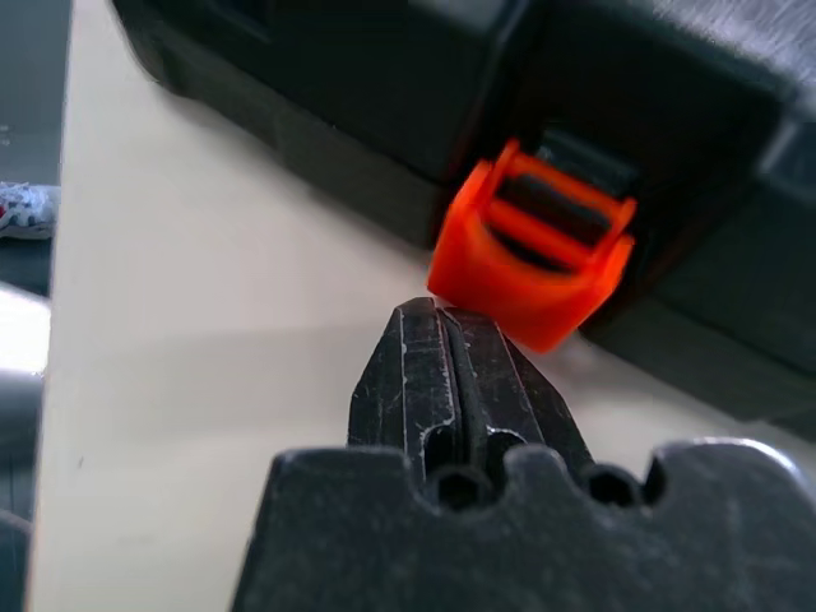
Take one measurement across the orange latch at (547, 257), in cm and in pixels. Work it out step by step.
Actual size ≈ 3.0 cm
Opposite edges: (449, 208), (613, 290)
Size in the image = √((613 - 449)² + (290 - 208)²) = 183 px
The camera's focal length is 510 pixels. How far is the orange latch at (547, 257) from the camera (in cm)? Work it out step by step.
Depth = focal length × actual size / size in the image = 510 × 3.0 / 183 = 8.4 cm
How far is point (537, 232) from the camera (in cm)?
8.5
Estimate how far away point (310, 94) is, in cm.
9.1
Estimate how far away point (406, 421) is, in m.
0.06
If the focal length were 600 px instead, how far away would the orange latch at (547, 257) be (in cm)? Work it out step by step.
Depth = focal length × actual size / size in the image = 600 × 3.0 / 183 = 9.8 cm
